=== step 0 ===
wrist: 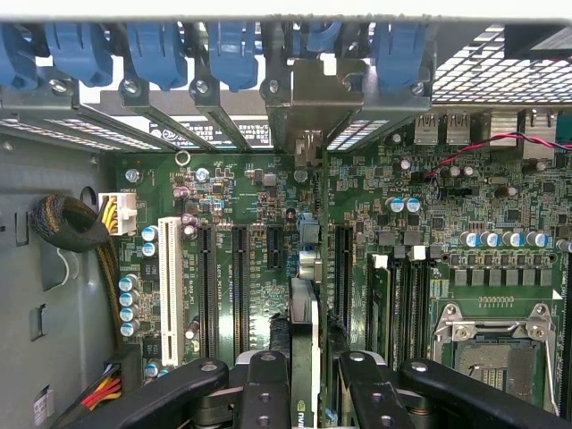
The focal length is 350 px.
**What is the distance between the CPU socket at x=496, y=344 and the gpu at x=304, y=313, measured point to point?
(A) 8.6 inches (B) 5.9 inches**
(B)

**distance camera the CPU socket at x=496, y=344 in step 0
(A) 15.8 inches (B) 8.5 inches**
(B)

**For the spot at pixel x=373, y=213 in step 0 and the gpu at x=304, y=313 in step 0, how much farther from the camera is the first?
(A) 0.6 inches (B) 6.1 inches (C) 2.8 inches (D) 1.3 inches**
(C)

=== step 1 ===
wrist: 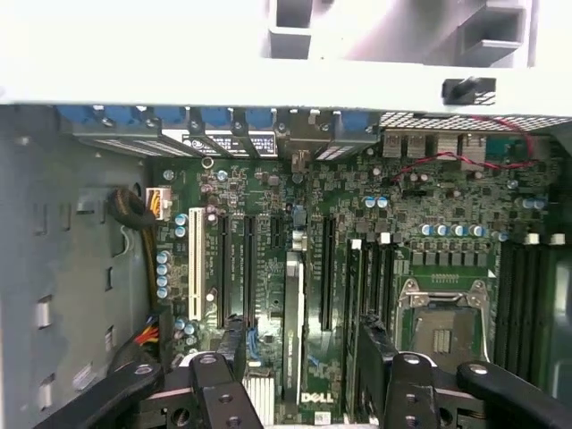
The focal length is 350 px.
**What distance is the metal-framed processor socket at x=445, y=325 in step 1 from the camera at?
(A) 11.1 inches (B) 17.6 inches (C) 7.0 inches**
(A)

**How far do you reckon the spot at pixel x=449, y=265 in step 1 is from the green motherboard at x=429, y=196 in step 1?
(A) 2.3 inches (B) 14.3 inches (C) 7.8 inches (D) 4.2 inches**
(A)

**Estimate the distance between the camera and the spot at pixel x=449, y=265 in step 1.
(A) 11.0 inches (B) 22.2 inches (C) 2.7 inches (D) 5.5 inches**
(A)

